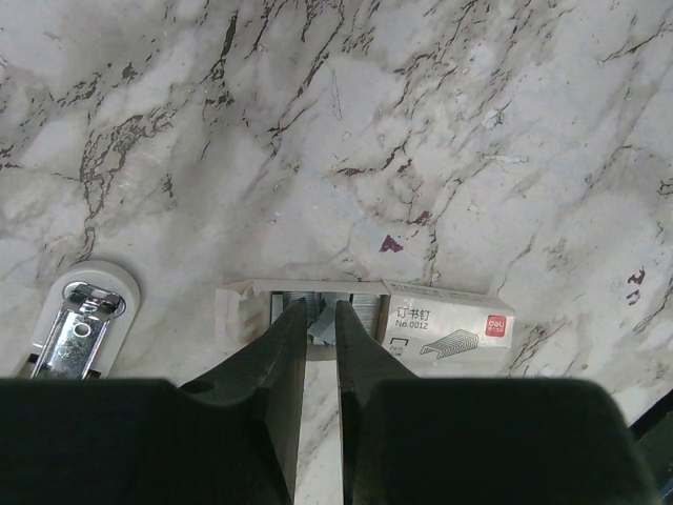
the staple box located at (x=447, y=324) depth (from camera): 16.3 cm
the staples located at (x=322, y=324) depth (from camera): 15.7 cm
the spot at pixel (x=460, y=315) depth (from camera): 16.3 cm
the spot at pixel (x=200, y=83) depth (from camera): 13.1 cm
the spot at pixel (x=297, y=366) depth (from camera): 12.0 cm
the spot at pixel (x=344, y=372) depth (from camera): 8.4 cm
